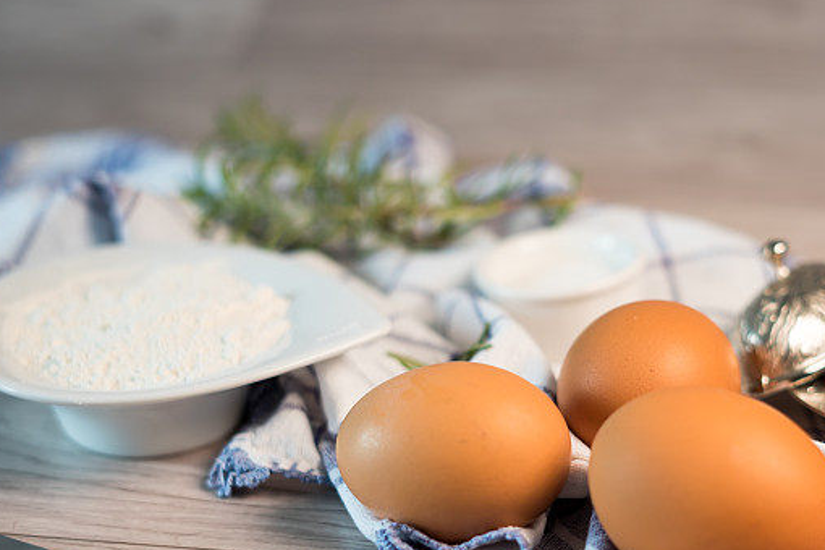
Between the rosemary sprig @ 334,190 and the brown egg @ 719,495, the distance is 26.7 centimetres.
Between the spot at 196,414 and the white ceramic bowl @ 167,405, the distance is 1.2 centimetres.
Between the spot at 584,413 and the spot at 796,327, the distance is 7.1 centimetres.
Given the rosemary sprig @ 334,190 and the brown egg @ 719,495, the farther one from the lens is the rosemary sprig.
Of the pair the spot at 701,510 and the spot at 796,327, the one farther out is the spot at 796,327.
